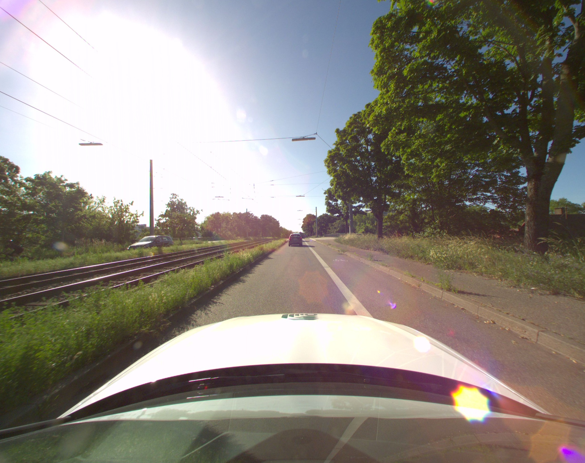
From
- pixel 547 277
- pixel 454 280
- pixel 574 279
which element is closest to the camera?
pixel 574 279

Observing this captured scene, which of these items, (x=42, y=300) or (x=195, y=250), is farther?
(x=195, y=250)

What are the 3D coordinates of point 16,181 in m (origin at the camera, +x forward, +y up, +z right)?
(16.13, 3.54, -20.63)

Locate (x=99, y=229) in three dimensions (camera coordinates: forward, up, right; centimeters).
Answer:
(2684, 12, -2413)

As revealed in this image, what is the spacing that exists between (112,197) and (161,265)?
2883 centimetres

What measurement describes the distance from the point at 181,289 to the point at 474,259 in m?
9.17

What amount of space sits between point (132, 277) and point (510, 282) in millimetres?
10926

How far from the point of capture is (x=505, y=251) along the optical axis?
6.64 m

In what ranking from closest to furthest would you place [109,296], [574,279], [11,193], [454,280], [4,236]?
1. [109,296]
2. [574,279]
3. [454,280]
4. [11,193]
5. [4,236]

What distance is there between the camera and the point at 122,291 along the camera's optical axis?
4.05 m

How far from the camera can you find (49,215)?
1518 cm

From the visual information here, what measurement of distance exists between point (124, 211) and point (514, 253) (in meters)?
38.6

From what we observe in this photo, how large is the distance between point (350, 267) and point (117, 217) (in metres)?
34.4

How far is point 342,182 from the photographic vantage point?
1663 cm

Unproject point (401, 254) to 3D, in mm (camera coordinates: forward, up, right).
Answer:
(10880, -1198, 5203)

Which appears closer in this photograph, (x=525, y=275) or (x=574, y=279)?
(x=574, y=279)

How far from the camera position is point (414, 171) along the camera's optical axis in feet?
29.4

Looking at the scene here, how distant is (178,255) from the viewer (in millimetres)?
16146

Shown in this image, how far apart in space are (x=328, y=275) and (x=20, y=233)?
31243 mm

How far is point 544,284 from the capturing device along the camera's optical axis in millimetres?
4814

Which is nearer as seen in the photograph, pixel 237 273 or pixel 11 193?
pixel 237 273

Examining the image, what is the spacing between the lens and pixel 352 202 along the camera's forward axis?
2099 cm

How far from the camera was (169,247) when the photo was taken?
60.9 feet
